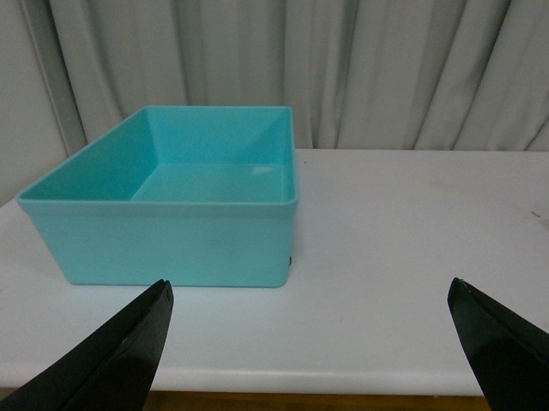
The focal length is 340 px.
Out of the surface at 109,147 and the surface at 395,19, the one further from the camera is the surface at 395,19.
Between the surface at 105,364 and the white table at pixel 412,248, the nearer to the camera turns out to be the surface at 105,364.
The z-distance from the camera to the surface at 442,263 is 39.9cm.
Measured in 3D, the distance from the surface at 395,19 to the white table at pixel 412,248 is 36.4cm.
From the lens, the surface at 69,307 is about 33.1cm away.
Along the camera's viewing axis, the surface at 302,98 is 59.4cm out.
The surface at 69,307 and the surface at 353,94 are 52.4cm apart.
